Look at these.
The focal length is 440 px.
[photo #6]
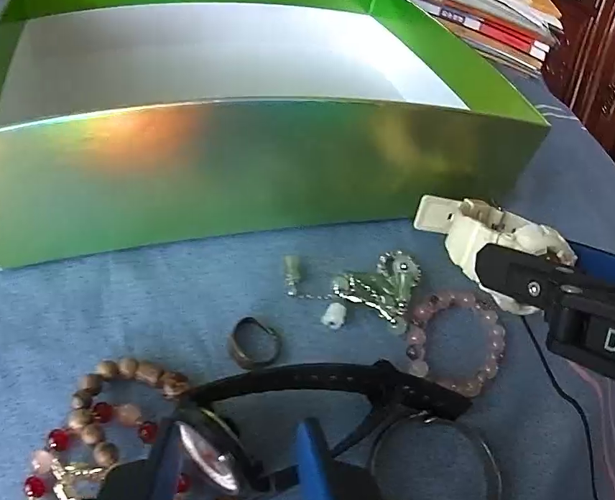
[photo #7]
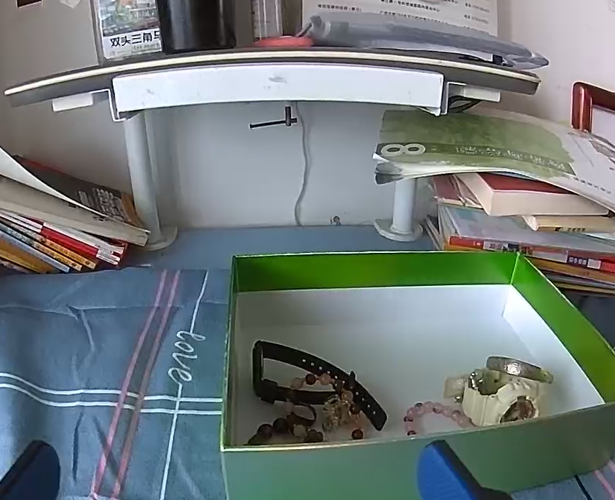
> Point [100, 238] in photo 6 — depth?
0.168 meters
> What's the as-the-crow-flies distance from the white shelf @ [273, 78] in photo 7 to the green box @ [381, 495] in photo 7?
0.280 meters
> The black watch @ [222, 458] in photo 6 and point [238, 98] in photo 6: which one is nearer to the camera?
the black watch @ [222, 458] in photo 6
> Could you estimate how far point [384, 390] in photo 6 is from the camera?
0.159 meters
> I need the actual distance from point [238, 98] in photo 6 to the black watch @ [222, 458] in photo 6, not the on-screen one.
0.115 meters
